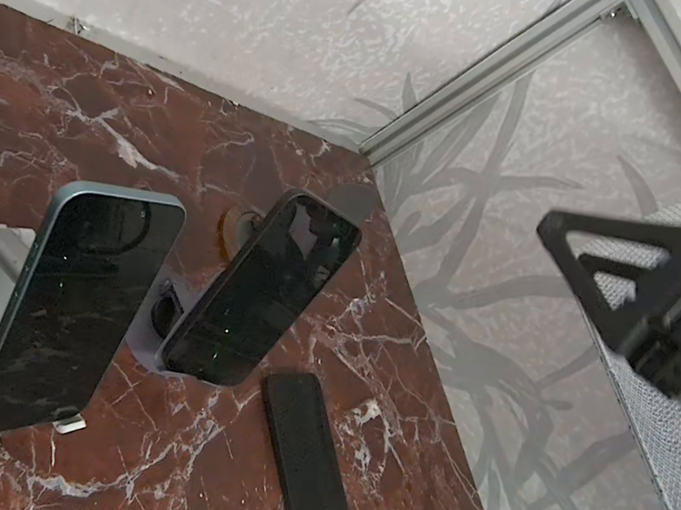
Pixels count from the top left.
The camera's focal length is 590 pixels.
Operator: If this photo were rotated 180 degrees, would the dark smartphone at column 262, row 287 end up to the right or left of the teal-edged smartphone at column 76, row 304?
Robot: left
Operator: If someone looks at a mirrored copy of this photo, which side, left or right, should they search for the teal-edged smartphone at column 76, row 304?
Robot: right
